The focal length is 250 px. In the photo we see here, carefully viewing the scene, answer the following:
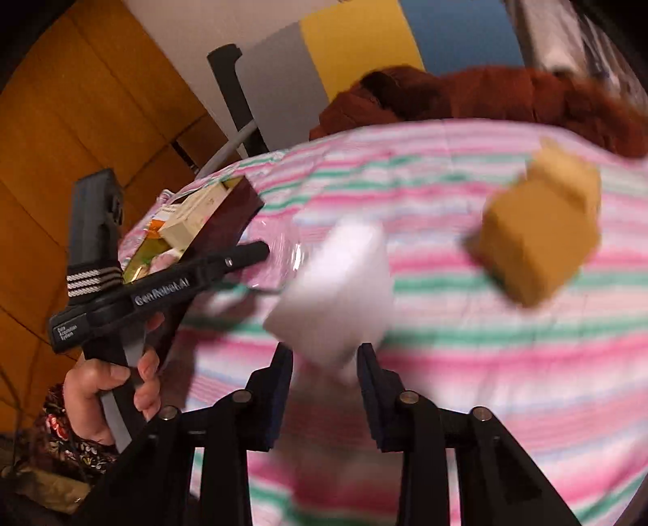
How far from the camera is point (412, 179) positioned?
0.804 ft

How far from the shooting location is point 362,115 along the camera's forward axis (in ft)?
1.684

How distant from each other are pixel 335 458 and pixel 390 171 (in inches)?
11.32

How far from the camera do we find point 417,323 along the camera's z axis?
0.532 ft

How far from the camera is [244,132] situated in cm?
89.4

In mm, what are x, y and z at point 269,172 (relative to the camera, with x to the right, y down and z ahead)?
(-93, -195, 399)

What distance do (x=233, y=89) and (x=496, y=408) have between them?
1.386 meters

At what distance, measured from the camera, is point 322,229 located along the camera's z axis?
25.4cm

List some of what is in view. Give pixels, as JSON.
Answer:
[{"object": "yellow sponge", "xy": [538, 242]}, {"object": "white foam block", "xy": [335, 295]}]

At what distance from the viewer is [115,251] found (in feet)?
0.470

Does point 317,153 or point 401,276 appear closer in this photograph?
point 401,276

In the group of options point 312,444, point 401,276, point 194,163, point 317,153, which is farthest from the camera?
point 194,163

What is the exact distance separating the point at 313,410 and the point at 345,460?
42mm

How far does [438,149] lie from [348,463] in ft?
1.106

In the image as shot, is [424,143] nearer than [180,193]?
Yes

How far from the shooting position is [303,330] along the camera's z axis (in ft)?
0.318

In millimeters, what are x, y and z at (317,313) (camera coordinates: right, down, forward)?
(-2, 11, 96)

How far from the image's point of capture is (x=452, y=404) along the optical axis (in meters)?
0.122
